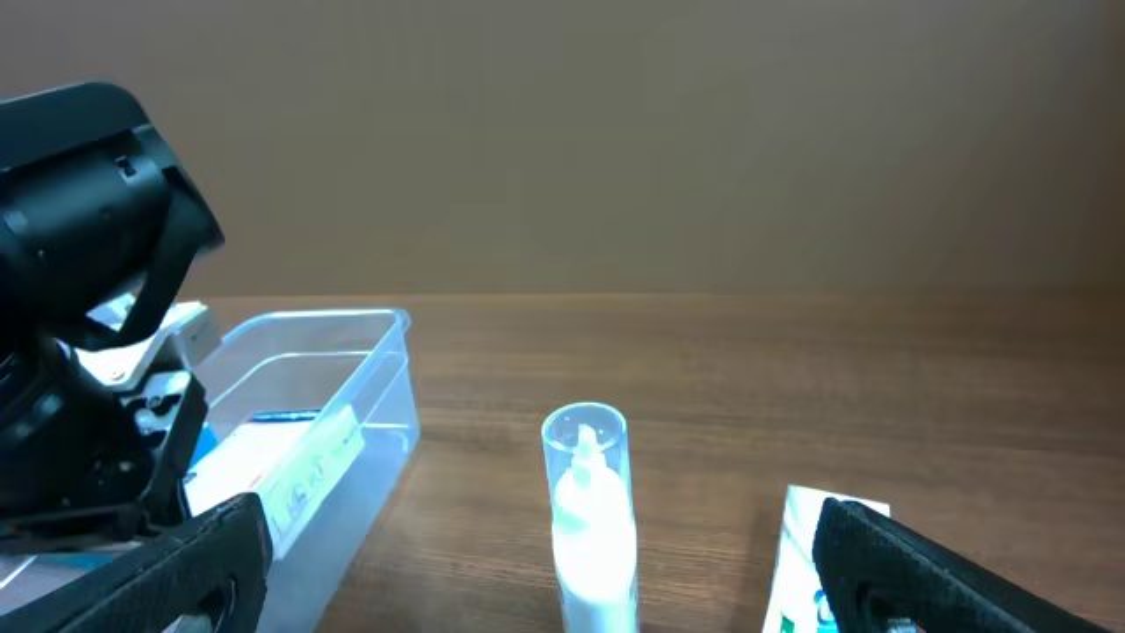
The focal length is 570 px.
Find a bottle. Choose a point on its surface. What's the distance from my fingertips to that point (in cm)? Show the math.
Where the fingertips would meet: at (556, 524), depth ≈ 9.5 cm
Bottle: at (584, 428), depth ≈ 18.5 cm
Forward = object depth - fingertip depth = 18.5 - 9.5 = 9.0 cm
Right of the fingertips ≈ 0.9 cm
Down from the fingertips ≈ 0.2 cm
Distance = sqrt(forward^2 + right^2 + down^2) = sqrt(9.0^2 + 0.9^2 + 0.2^2) = 9.0 cm
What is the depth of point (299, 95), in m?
0.596
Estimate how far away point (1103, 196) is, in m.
0.481
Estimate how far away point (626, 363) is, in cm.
49.1
